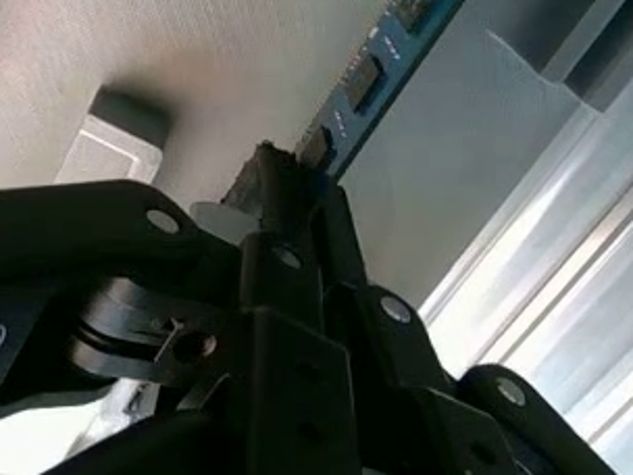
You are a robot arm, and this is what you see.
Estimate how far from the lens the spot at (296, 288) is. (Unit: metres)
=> 0.118 metres.
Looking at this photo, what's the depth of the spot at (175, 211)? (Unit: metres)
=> 0.122 metres.
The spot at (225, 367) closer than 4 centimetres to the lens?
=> Nope.
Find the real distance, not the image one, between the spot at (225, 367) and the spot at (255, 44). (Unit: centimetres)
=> 8.8 centimetres.
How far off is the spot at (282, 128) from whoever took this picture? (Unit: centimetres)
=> 17.7 centimetres.
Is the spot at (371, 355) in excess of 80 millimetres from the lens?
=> Yep.
